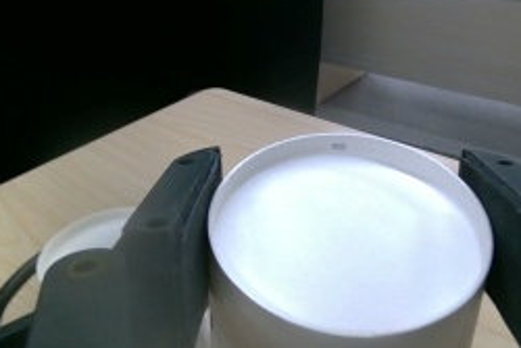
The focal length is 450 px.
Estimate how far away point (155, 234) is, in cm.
6.8
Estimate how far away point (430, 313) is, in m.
0.069
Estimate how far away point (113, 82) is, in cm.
102.4
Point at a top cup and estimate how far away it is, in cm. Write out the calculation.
Position in the image: (349, 249)
Edges: (211, 268), (488, 268)
Span in pixels = 488 − 211 = 277 px
Actual span ≈ 4.7 cm
Depth = focal length × actual span / span in pixels = 450 × 4.7 / 277 = 7.6 cm
